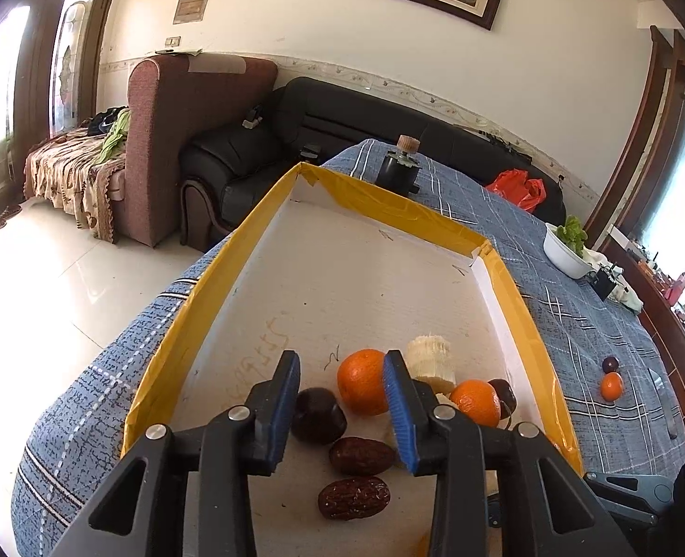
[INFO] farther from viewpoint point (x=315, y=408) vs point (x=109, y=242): point (x=109, y=242)
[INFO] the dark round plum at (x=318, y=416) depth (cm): 11.3
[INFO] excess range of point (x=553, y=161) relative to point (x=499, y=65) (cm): 22.7
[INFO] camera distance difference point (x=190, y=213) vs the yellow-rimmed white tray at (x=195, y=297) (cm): 110.0
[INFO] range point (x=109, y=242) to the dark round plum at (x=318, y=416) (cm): 165.2
